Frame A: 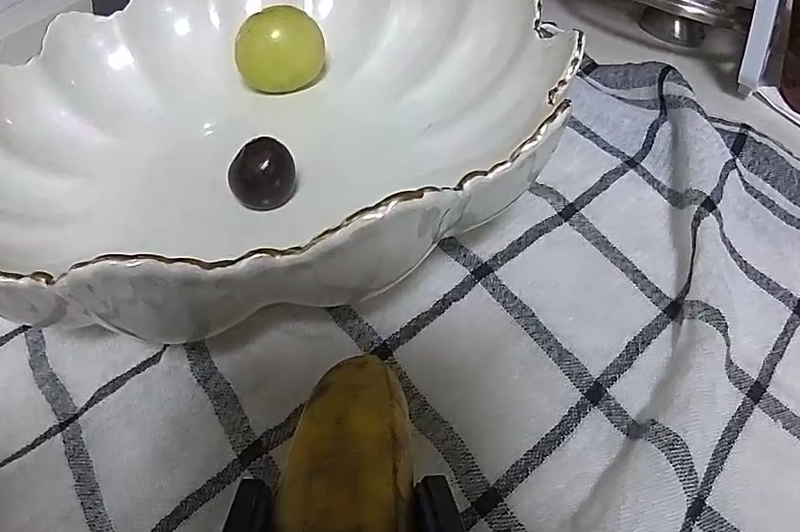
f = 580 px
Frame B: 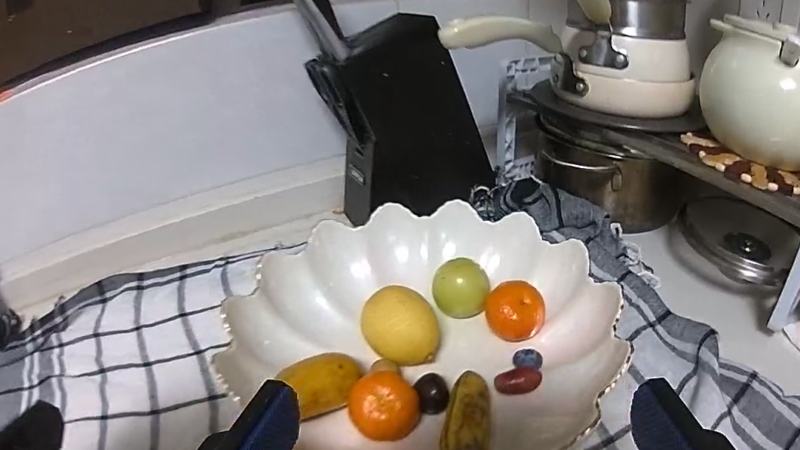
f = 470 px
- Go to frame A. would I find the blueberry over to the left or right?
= left
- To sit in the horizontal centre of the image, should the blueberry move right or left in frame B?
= left
